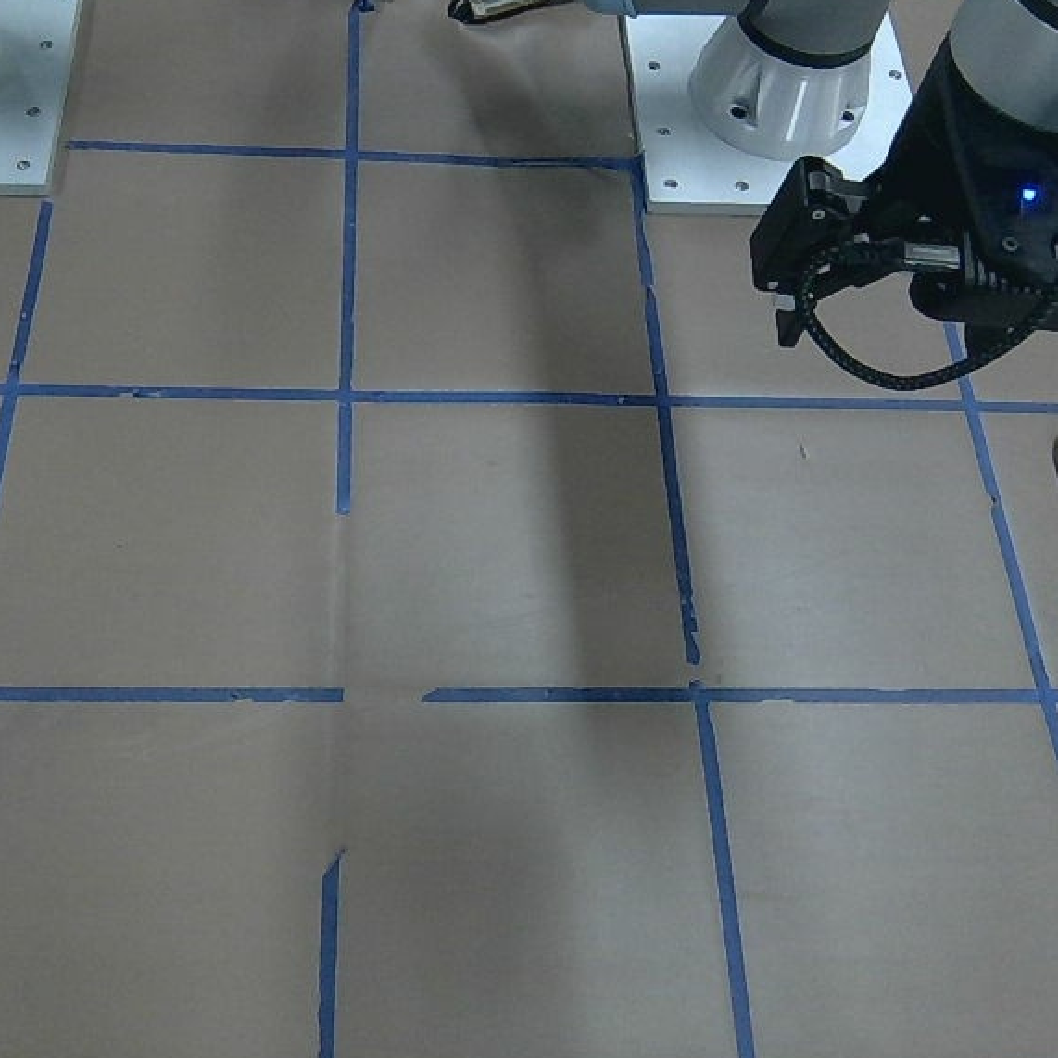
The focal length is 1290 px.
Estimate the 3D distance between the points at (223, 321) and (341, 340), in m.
0.093
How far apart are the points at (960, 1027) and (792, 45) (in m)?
0.717
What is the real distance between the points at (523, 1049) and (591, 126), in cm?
75.1
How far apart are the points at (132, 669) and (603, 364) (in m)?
0.418
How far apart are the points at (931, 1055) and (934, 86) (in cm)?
56.1
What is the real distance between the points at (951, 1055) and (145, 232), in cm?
81.3
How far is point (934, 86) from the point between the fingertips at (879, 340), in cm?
15.6
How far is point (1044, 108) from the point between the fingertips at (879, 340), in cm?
18.6
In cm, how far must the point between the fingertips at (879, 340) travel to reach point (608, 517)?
33.7
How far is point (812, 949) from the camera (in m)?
0.789
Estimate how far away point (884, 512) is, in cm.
94.5
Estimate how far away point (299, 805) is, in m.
0.816
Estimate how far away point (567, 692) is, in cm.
86.2
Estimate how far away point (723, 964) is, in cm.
77.8
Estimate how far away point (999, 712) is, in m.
0.869
